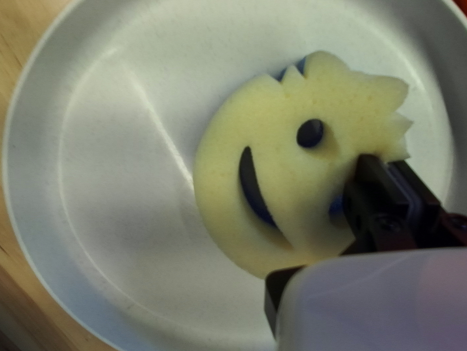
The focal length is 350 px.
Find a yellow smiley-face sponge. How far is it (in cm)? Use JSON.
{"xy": [289, 161], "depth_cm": 15.5}
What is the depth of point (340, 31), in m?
0.17
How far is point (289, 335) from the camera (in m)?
0.07
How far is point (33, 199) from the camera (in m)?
0.19
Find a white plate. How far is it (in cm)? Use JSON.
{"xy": [90, 146], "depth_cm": 18.6}
